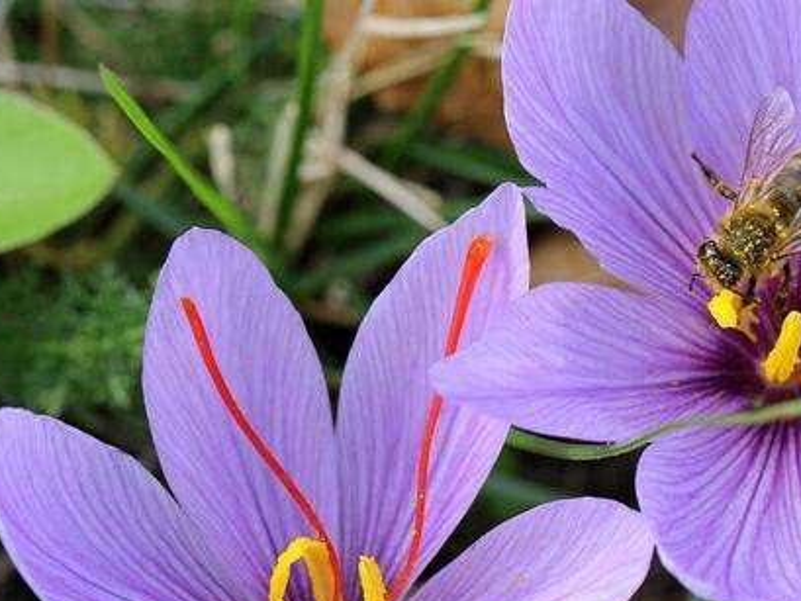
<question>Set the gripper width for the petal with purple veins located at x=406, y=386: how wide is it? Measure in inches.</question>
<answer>0.5</answer>
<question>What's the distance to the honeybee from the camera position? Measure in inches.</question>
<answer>7.6</answer>
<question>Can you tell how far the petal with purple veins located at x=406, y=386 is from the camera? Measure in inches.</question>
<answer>7.4</answer>
